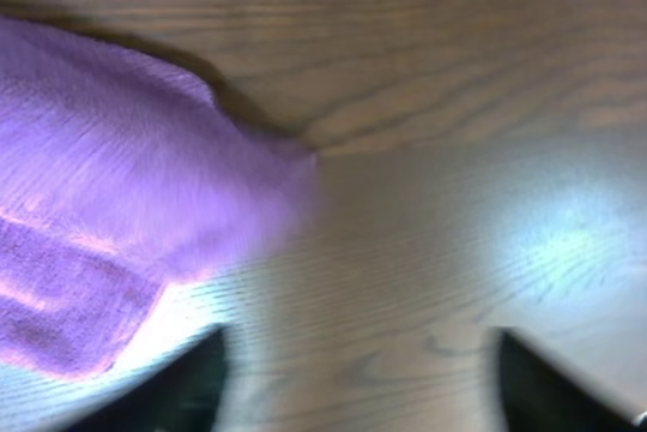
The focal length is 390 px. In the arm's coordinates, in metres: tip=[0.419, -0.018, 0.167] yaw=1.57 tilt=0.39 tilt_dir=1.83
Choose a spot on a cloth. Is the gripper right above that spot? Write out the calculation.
Cloth: at (101, 118)
Going straight down, the gripper lands at: (259, 185)
Offset right in the image ≈ -0.074 m
Offset up in the image ≈ 0.047 m
Image right, in the arm's axes = (cos(yaw), sin(yaw)) = (cos(1.57), sin(1.57)) = (0.001, 1.000)
Image up, in the arm's axes = (-sin(yaw), cos(yaw)) = (-1.000, 0.001)
Move = offset right × image right + offset up × image up = -0.074 × (0.001, 1.000) + 0.047 × (-1.000, 0.001) = (-0.047, -0.074) m
New position = tip + move = (0.419, -0.018) + (-0.047, -0.074) = (0.372, -0.092) m
Length of the move = √((-0.047)² + (-0.074)²) = 0.088 m
Lined up (within 0.02 m)? 0.088 ≥ 0.02, so no
